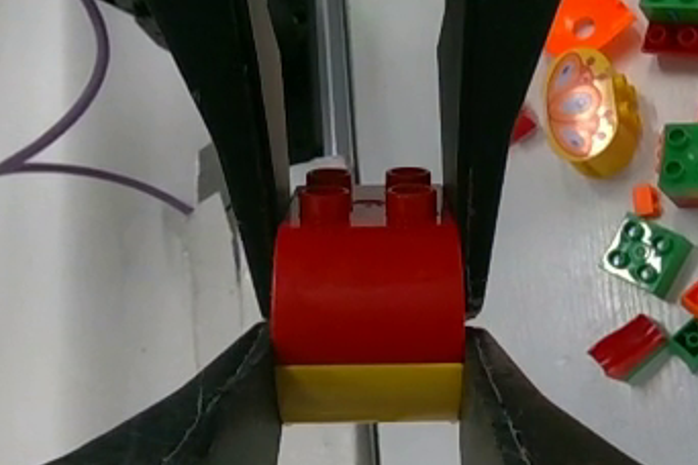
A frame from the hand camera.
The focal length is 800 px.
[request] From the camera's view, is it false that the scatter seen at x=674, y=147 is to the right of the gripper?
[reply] No
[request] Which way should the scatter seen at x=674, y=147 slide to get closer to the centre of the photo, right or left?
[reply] Left
